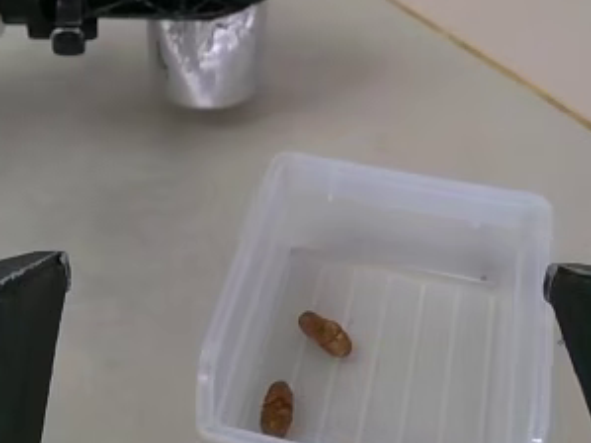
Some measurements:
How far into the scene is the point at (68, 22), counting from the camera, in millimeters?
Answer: 292 mm
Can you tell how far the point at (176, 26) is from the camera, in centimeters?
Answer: 31.7 cm
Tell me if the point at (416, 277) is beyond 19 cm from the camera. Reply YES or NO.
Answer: YES
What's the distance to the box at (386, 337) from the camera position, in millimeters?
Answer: 286 mm
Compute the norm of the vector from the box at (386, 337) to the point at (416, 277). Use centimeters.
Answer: 3.0 cm
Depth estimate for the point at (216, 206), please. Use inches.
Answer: 12.7 in
